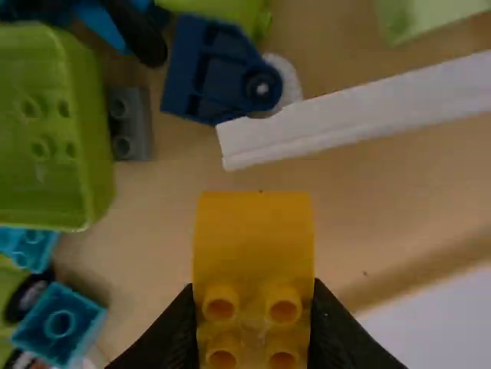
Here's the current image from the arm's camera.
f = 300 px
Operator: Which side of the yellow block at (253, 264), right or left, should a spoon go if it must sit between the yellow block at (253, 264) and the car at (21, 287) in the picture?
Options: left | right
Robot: left
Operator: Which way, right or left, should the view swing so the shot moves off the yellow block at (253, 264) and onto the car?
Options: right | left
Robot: left
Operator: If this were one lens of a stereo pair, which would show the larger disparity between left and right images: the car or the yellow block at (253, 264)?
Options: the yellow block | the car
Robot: the yellow block
